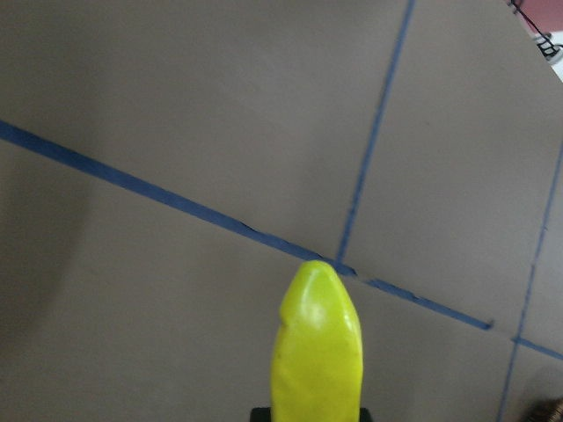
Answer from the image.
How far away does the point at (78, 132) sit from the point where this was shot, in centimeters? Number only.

26.3

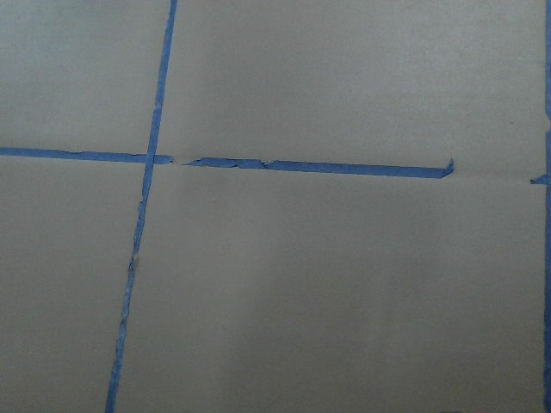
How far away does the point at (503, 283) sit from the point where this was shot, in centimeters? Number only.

34.8

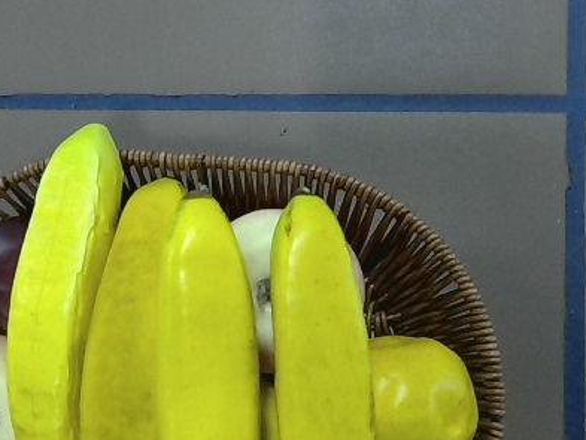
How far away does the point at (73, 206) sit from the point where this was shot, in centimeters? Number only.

31.3

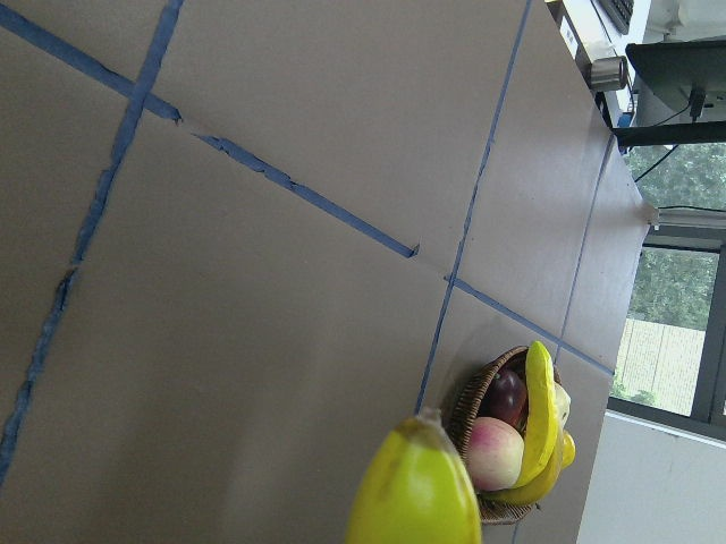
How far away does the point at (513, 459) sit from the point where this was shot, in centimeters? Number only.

59.6

